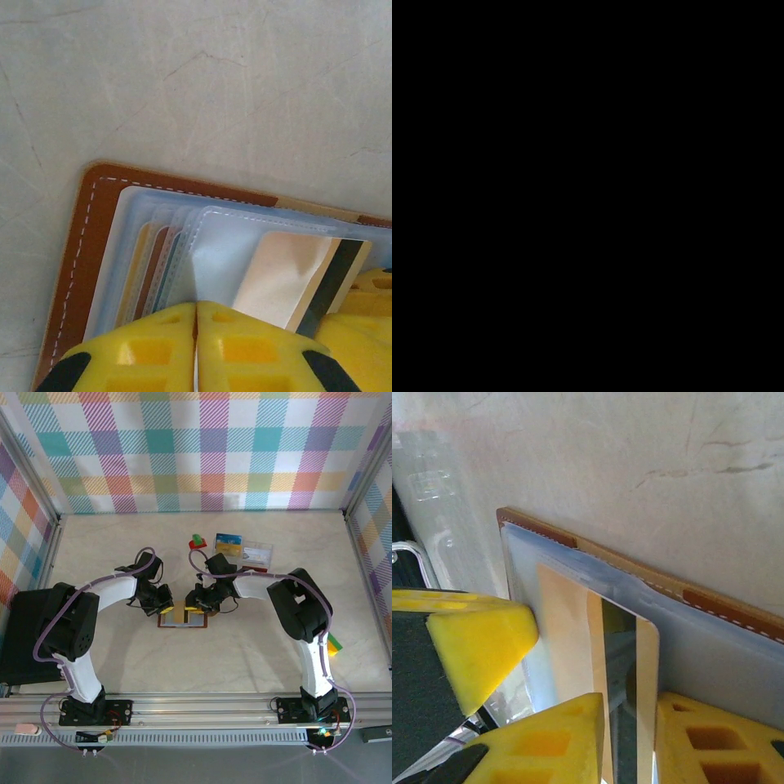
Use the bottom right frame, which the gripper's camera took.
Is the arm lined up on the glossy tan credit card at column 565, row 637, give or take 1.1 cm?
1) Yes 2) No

2)

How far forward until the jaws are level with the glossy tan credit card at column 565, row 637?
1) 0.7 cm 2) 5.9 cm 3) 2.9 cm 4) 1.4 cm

3)

